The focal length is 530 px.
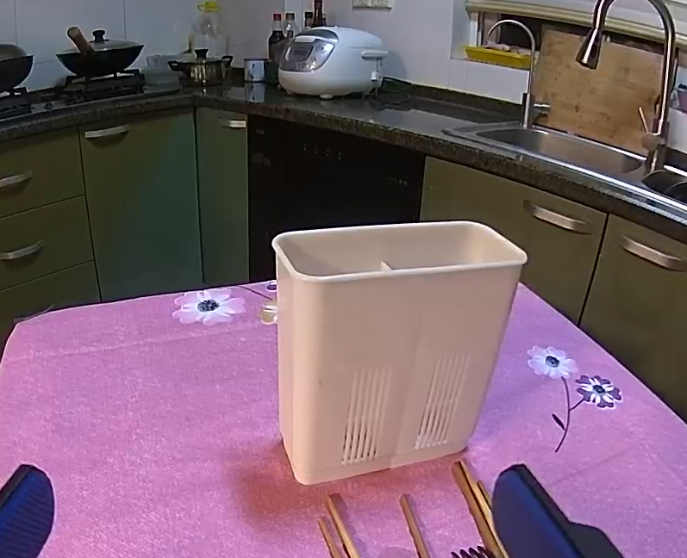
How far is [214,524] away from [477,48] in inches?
62.30

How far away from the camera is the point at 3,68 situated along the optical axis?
1257 millimetres

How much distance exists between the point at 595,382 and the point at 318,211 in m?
1.004

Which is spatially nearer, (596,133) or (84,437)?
(84,437)

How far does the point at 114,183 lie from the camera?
1.521 meters

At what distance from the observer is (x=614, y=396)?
0.447 m

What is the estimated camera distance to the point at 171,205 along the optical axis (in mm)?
1712

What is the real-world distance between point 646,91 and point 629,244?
62.7 centimetres

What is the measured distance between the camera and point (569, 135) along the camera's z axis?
1.284m

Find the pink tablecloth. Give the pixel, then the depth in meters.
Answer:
[149, 414], 0.385 meters

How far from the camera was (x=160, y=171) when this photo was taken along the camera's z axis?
1631 millimetres

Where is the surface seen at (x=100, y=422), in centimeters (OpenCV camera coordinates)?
(-18.8, 11.1, 37.1)

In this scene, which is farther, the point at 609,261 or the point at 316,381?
the point at 609,261

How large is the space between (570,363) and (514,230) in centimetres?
54.4

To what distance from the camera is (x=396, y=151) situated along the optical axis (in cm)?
114.1

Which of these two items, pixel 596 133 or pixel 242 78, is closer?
pixel 596 133

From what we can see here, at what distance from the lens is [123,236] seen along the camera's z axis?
1616 mm

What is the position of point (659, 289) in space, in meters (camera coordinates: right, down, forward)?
(0.551, 0.007, 0.803)

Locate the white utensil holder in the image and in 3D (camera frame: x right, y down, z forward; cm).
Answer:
[399,350], at (3.2, 4.0, 30.1)
